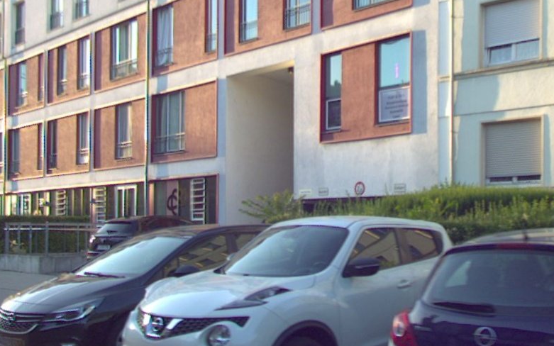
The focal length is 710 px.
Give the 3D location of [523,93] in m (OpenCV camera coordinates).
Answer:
(6.15, -1.91, 17.50)

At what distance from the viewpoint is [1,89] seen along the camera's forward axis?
41.4 metres

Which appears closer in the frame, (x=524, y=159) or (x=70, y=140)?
(x=524, y=159)

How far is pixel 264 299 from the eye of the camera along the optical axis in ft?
17.7

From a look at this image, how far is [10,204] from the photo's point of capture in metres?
40.0

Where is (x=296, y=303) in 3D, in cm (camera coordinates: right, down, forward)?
(15, 97, 539)

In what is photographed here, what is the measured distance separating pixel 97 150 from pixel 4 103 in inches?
425

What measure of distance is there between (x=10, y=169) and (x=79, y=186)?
8.39 m

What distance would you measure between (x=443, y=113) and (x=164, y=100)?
13.6m

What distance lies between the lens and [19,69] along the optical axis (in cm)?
4015

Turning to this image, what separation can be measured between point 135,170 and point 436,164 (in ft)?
50.4

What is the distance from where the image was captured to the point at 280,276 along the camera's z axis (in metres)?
5.80

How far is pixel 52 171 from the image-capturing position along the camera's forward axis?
36.1 meters

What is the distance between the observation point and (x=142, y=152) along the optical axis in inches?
1182

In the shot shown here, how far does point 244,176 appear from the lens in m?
26.8

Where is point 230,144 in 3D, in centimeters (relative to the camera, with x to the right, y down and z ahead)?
(-169, -99, 2620)

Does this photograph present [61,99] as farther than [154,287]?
Yes

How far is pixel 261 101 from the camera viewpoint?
2787cm

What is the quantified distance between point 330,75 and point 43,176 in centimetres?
1989

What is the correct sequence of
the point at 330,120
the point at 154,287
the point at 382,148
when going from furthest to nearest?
the point at 330,120
the point at 382,148
the point at 154,287

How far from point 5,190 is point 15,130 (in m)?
3.43

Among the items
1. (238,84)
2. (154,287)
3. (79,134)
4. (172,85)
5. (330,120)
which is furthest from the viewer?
(79,134)

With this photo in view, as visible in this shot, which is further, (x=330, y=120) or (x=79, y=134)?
(x=79, y=134)
